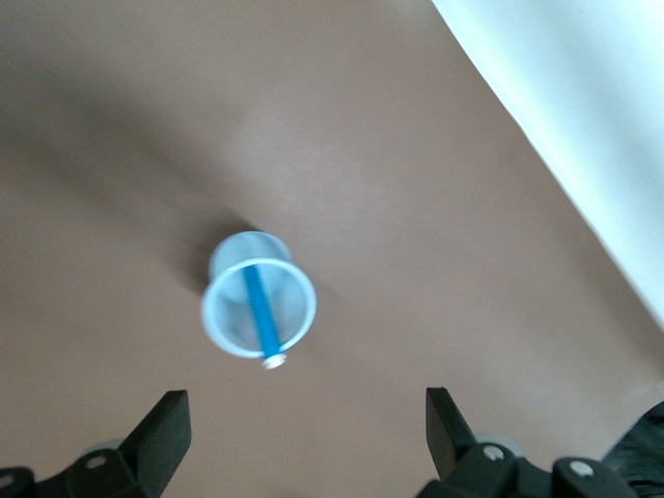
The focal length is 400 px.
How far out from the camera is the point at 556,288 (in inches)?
20.99

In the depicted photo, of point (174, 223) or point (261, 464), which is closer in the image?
point (174, 223)

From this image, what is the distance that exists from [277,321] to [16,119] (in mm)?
281

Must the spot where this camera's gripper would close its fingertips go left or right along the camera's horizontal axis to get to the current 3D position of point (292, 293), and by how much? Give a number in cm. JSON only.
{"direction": "left", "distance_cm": 3.1}

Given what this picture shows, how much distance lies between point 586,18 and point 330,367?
488 mm

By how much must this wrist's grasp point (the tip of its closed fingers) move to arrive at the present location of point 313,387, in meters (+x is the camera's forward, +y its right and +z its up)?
(0.315, -0.014, -0.104)

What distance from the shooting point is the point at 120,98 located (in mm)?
348

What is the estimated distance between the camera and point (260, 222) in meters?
0.409

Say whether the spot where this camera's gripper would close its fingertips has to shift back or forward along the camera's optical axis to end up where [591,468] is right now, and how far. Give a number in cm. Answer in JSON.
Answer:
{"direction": "back", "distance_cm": 7.0}

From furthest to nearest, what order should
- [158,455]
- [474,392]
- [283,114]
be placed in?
[474,392] > [283,114] > [158,455]

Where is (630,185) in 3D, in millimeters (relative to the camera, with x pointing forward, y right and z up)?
(517, 384, 85)

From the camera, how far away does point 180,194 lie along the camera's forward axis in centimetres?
38.2

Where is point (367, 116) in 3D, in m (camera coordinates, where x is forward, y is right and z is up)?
(0.408, 0.034, 0.136)

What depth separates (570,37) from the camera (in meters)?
0.440

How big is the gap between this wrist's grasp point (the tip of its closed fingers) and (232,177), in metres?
0.276

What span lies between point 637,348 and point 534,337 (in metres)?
0.198

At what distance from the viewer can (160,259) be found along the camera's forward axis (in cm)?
39.3

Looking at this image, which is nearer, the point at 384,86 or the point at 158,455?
the point at 158,455

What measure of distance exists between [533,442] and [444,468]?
0.597 meters

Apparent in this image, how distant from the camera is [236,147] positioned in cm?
38.4

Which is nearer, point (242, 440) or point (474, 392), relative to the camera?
point (242, 440)

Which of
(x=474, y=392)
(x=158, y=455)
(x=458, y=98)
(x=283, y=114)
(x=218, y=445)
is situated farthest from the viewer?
(x=474, y=392)

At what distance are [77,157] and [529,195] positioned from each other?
1.580 feet

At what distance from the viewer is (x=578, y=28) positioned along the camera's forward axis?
44.0cm

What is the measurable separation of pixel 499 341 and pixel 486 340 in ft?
0.071

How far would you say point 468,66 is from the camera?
42.1cm

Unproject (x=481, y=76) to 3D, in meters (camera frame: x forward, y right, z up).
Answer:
(0.427, 0.158, 0.187)
